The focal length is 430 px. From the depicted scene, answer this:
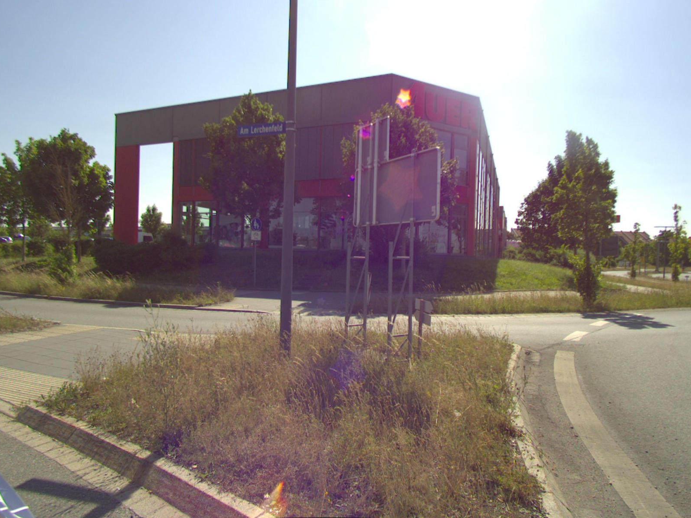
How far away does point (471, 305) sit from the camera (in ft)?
42.9

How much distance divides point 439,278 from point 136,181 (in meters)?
26.1

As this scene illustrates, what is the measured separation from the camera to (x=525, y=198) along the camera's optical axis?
4754 cm

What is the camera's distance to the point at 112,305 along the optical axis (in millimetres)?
13912

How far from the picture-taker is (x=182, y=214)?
32.0m

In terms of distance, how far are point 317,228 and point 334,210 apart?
4.13 metres

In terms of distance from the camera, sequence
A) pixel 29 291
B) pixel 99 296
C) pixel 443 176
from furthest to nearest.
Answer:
pixel 29 291 → pixel 99 296 → pixel 443 176

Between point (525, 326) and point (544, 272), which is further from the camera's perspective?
point (544, 272)

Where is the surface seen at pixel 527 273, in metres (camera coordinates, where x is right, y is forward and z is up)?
(9.96, 24.19, -0.75)

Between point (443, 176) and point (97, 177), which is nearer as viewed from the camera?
point (443, 176)

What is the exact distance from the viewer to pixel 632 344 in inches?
305

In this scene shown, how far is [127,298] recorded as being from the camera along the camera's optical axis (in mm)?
14169

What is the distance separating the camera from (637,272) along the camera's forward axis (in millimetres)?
43597

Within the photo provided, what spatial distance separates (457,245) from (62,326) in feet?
86.1

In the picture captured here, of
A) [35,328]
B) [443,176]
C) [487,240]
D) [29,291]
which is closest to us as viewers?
[443,176]

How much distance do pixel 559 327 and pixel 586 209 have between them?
7241 mm

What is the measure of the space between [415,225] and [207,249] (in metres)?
20.6

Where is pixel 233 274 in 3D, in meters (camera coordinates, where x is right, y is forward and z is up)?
(-5.84, 22.17, -0.81)

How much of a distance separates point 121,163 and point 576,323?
1370 inches

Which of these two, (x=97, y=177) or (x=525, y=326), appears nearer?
(x=525, y=326)

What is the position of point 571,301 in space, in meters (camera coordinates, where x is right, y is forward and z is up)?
(7.85, 15.38, -1.46)

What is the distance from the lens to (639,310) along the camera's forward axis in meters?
14.4

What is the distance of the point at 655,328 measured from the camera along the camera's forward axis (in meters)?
10.1
